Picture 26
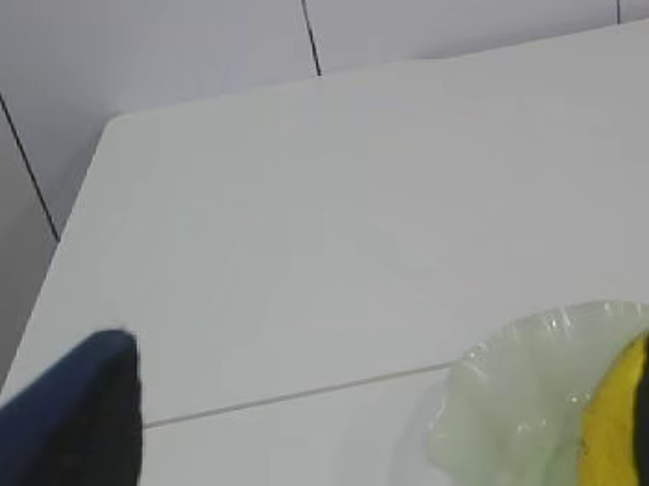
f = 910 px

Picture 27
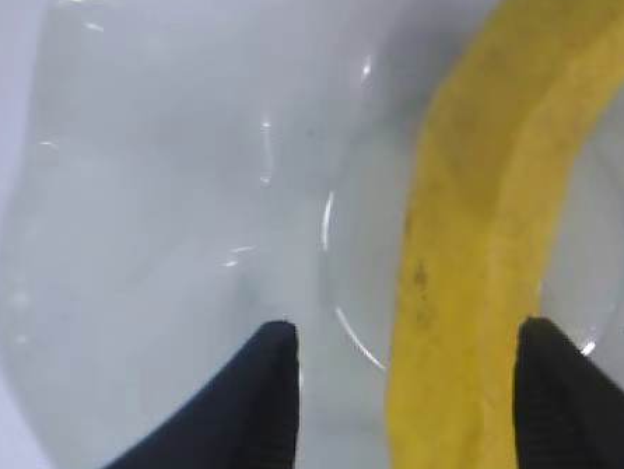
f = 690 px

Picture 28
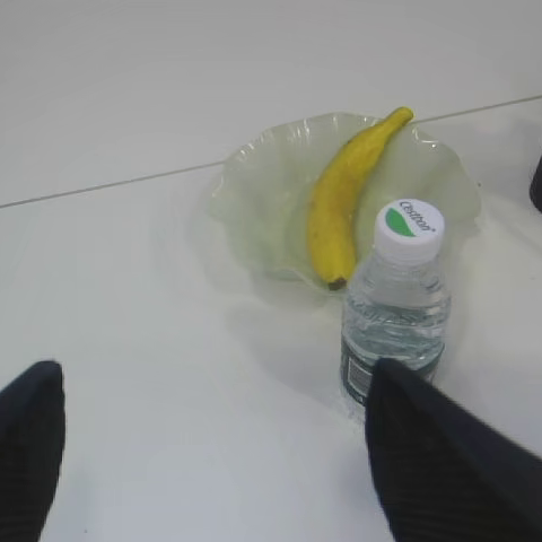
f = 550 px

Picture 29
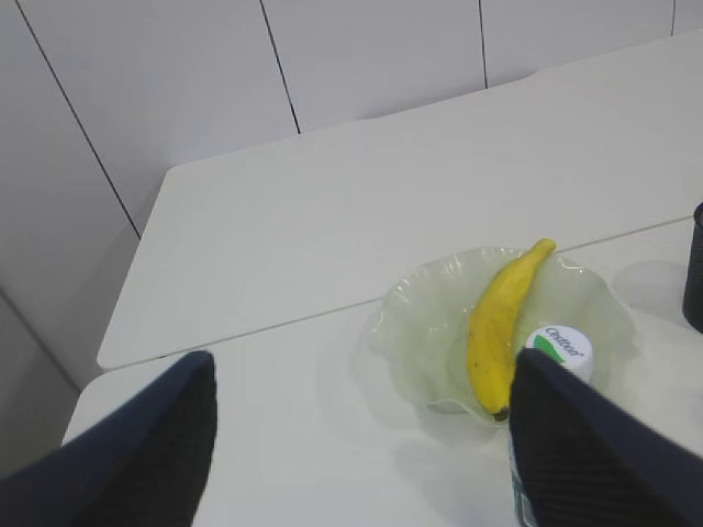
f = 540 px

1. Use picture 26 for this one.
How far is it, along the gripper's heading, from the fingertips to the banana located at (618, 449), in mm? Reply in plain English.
Looks like 317 mm.
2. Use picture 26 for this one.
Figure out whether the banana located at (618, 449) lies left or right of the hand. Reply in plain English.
Right, that's it.
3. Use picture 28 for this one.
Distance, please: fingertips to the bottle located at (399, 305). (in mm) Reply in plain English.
Close to 208 mm.
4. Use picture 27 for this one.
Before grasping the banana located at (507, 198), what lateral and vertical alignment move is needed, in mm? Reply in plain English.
About 23 mm right and 15 mm up.
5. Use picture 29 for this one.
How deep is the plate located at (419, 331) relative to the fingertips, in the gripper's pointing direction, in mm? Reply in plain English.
Roughly 364 mm ahead of the tips.
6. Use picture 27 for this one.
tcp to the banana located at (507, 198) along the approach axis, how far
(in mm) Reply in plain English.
45 mm ahead.
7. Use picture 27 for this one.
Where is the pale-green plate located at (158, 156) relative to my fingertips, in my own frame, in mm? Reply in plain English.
To get to the pale-green plate located at (158, 156): 59 mm left, 21 mm up and 56 mm forward.
